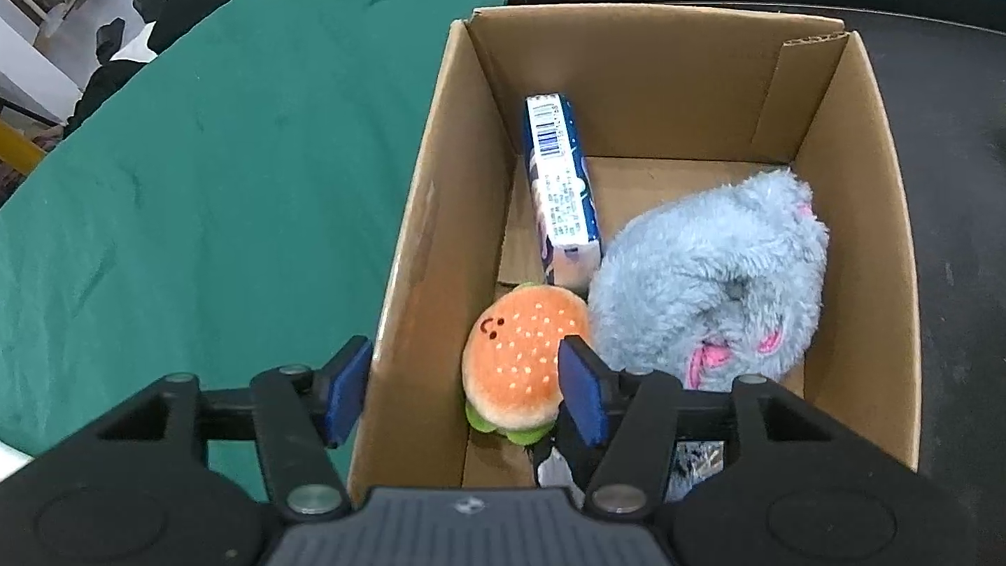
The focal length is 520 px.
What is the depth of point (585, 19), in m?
0.17
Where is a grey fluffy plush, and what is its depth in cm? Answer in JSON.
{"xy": [712, 281], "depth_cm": 14.1}
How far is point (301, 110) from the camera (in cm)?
34.2
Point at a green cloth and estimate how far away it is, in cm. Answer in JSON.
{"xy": [194, 176], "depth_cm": 35.3}
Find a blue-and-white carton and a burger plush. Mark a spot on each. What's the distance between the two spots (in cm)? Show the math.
Blue-and-white carton: pixel (558, 183), depth: about 17.7 cm
Burger plush: pixel (523, 365), depth: about 17.0 cm
Difference in the image plane: about 6.3 cm
Depth difference = 17.7 - 17.0 = 0.7 cm
Straight-line distance = sqrt(difference in the image plane^2 + depth difference^2) = sqrt(6.3^2 + 0.7^2) = 6.3 cm
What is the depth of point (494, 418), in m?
0.17
